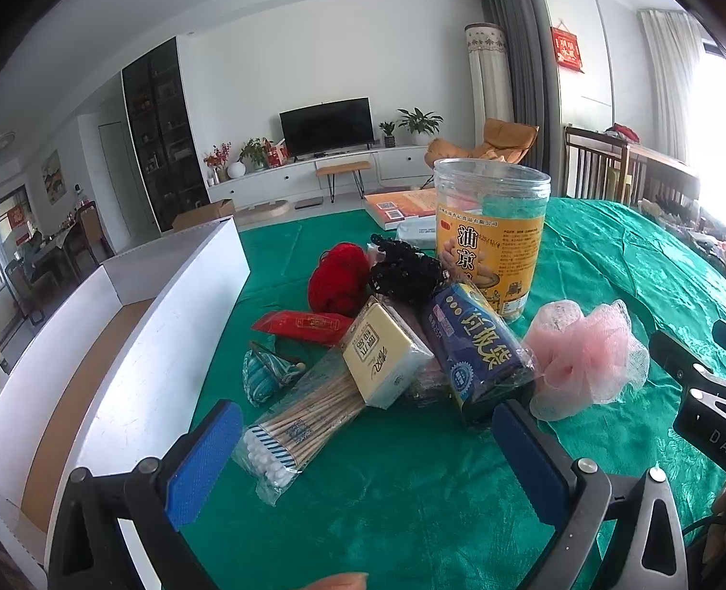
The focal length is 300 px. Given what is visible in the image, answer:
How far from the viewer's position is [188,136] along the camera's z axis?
2.377m

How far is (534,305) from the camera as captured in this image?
302 mm

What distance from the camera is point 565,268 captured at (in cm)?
35.5

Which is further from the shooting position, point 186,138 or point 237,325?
point 186,138

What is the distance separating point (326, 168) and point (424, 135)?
101.3 cm

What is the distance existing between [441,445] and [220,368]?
0.236 meters

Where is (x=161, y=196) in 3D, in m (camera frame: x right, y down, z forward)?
(-2.265, -1.157, 2.657)

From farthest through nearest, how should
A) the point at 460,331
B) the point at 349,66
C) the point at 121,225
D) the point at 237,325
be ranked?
the point at 121,225 > the point at 349,66 > the point at 237,325 > the point at 460,331

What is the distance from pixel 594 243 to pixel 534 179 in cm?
33.7

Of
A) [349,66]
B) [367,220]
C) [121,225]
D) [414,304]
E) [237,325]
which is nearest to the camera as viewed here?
[414,304]

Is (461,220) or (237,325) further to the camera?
(237,325)

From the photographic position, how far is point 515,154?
1.851 meters

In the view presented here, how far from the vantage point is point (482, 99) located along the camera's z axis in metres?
2.226

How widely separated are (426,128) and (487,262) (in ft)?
9.328

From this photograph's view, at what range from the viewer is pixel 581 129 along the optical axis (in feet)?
5.284

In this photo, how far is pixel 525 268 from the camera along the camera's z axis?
0.835ft

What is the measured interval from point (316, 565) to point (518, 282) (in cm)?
29.2

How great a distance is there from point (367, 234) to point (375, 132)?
101.54 inches

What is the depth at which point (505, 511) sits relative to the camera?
14.1 centimetres

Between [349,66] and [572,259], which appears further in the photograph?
[349,66]

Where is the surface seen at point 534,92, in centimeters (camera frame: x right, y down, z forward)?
(147.8, -181.5, 182.7)

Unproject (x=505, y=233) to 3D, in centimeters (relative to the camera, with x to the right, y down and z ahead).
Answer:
(12.3, -5.5, 23.2)

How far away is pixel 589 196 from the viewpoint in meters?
1.826
